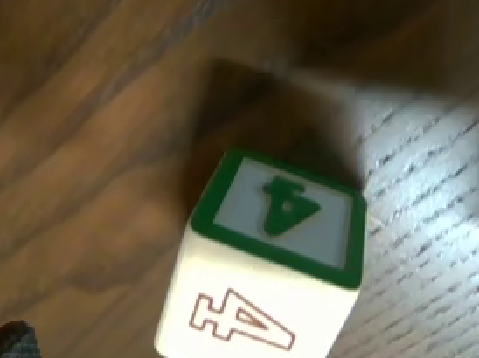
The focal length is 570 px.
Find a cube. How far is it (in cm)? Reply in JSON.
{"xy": [264, 283], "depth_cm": 9.0}
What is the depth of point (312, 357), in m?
0.097
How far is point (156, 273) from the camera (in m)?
0.136
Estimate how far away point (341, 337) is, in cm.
13.4
